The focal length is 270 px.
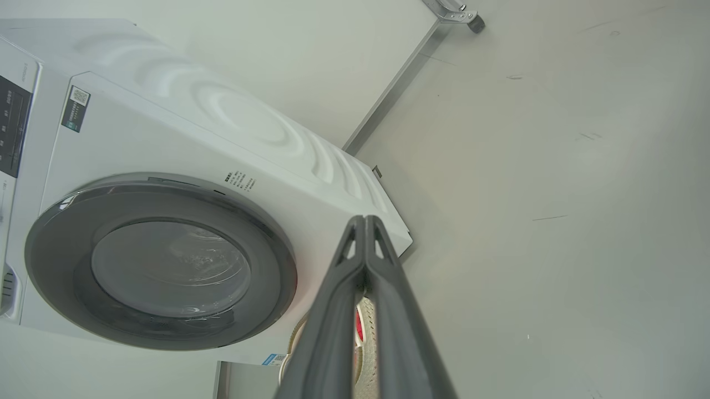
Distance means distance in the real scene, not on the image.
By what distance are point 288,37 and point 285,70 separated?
101mm

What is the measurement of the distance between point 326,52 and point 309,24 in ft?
0.315

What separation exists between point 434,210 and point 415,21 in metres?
0.669

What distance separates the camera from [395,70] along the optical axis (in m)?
0.992

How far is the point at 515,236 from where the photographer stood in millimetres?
521

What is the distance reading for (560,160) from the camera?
1.681ft

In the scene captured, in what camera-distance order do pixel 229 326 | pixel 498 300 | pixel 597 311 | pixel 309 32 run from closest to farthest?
pixel 597 311
pixel 498 300
pixel 229 326
pixel 309 32

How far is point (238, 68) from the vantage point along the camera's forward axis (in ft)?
3.016

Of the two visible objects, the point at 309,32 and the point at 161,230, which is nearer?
the point at 161,230

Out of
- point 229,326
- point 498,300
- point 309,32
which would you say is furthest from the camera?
point 309,32

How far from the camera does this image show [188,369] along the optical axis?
3.914 ft

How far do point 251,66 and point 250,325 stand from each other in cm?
82.8

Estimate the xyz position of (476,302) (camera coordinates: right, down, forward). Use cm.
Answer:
(23.7, 15.7, 52.6)

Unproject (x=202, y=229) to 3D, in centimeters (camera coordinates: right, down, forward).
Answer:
(-29.6, 1.6, 53.8)

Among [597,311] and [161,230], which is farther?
[161,230]

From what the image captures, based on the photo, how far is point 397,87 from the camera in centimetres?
103.8

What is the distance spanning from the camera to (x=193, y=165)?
0.460 metres

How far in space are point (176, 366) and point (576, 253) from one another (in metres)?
1.472

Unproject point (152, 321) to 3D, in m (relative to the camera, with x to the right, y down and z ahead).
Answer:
(-0.461, 0.229, 0.620)

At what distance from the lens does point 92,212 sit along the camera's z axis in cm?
43.8

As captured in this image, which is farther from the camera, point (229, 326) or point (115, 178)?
point (229, 326)

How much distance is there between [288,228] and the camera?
0.559 meters

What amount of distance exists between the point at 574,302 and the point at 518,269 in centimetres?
10.2
